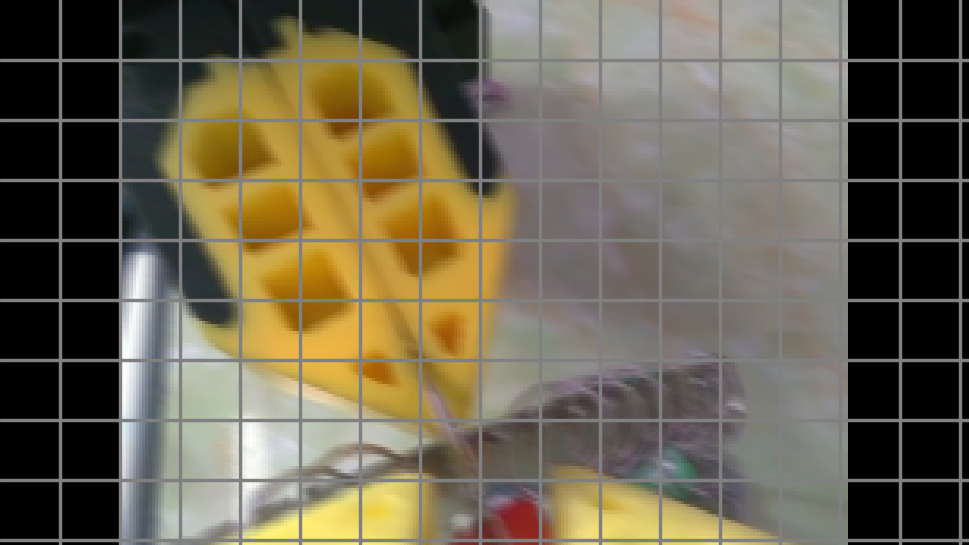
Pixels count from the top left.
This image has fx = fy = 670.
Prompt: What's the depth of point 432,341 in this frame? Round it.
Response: 4 inches.

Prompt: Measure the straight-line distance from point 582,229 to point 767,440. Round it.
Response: 4 inches.

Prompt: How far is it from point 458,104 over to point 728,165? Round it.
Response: 9 inches.

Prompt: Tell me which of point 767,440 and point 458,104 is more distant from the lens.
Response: Point 767,440.

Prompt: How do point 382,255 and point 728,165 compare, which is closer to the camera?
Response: Point 382,255.

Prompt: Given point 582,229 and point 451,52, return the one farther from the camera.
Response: Point 582,229.

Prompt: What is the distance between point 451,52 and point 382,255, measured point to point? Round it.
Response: 3 inches.

